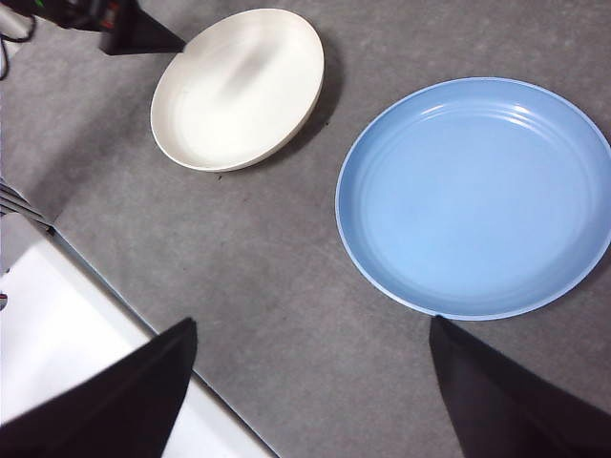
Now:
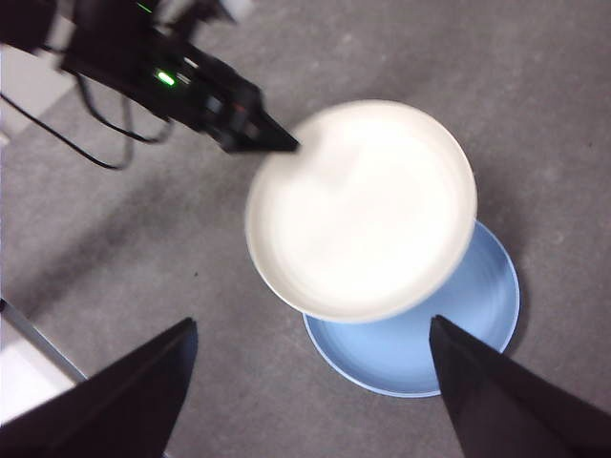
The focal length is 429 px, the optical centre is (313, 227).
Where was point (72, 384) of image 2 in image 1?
[96, 290]
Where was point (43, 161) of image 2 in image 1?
[62, 57]
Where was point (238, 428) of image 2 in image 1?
[264, 343]
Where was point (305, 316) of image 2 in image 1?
[340, 223]
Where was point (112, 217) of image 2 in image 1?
[131, 115]
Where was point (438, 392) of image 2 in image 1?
[500, 315]
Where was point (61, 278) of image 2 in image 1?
[83, 181]
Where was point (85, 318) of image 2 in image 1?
[108, 223]
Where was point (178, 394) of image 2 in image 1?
on the gripper
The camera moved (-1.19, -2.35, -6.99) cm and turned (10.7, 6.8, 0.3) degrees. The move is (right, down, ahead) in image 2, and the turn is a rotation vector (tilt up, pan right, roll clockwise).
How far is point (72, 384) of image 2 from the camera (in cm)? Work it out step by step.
Same point in image 1: (96, 290)
Lens distortion: small
Without the rotation = (96, 290) rotated by (-10.7, -6.8, -0.3) degrees = (15, 385)
Shift in x = 15 - 72 = -57 px
Pixels from centre = 15 - 313 = -298 px
Depth = (focal length · move right - pixels from centre · move ahead) / shift = (429 · (-1.19) - (-298) · (-6.99)) / (-57) = (-510.51 - 2083.02) / (-57) = -2593.53 / (-57) = 45.5 cm
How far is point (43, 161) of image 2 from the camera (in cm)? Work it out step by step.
Same point in image 1: (62, 57)
Lens distortion: small
Without the rotation = (62, 57) rotated by (-10.7, -6.8, -0.3) degrees = (4, 136)
Shift in x = 4 - 43 = -39 px
Pixels from centre = 4 - 313 = -309 px
Depth = (focal length · move right - pixels from centre · move ahead) / shift = (429 · (-1.19) - (-309) · (-6.99)) / (-39) = (-510.51 - 2159.91) / (-39) = -2670.42 / (-39) = 68.5 cm
